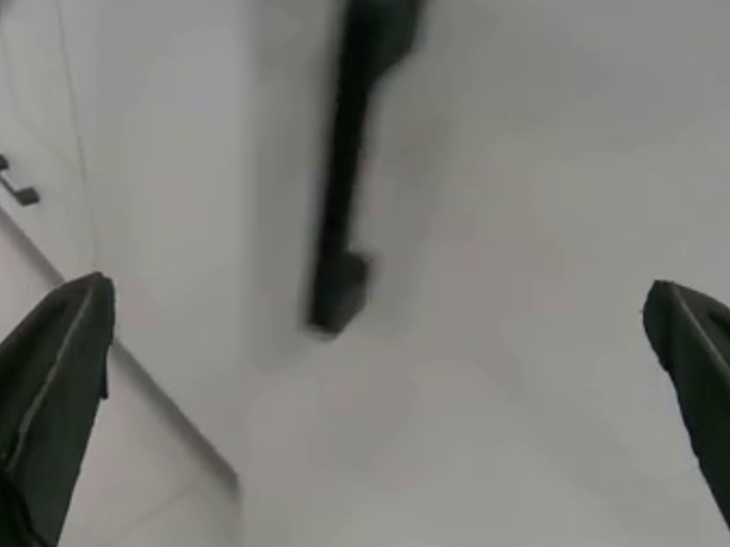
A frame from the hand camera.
- Under 18 in from the camera, the spot at [546, 391]?
- yes
- How far is the spot at [452, 298] to the spot at [713, 131]?
- 5.9 in
- How much deeper does the spot at [227, 46] sit in the image than the spot at [452, 298]?
- 2.3 in
- How far is the spot at [500, 111] from me, looking through this camera?
- 11.7 in
- So how far is the spot at [529, 522] from the spot at [500, 111]?
- 8.6 in
- which of the spot at [626, 296] and the spot at [529, 522] does the camera see from farther away
- the spot at [529, 522]
